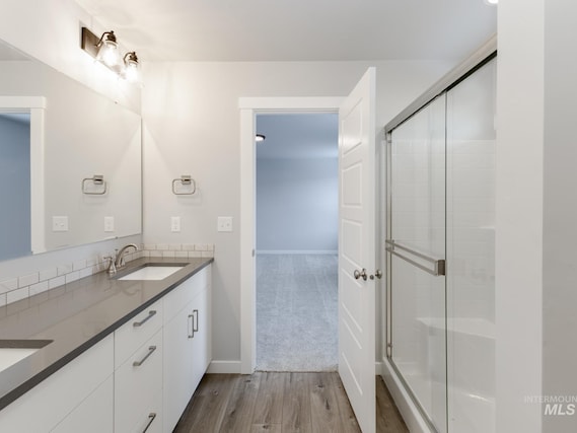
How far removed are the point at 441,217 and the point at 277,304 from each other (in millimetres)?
2991

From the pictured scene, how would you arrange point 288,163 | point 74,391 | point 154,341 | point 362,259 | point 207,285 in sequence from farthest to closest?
point 288,163 → point 207,285 → point 362,259 → point 154,341 → point 74,391

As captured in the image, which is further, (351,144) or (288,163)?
(288,163)

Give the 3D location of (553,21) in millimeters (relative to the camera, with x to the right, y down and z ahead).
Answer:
(570, -421, 753)

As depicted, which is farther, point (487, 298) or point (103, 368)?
point (487, 298)

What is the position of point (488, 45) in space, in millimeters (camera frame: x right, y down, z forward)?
(720, -619, 1250)

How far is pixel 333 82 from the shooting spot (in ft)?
8.57

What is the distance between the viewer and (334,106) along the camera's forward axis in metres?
2.59

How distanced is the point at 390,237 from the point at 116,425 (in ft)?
6.73

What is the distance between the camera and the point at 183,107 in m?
2.57

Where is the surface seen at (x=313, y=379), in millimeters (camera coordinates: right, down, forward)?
(187, 1224, 2539)

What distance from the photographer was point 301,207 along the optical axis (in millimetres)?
8748

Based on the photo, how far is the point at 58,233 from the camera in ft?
5.43

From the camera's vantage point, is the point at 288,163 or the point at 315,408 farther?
the point at 288,163

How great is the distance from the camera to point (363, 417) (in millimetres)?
1876

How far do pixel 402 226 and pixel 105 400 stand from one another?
1980 mm

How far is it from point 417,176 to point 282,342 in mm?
1959

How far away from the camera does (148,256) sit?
2584mm

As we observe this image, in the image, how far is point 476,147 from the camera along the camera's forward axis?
175cm

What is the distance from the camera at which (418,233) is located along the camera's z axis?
2153mm

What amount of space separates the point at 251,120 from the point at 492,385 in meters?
2.19

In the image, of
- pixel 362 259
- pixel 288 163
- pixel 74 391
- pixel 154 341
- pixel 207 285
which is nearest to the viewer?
pixel 74 391

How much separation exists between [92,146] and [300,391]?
2109 millimetres
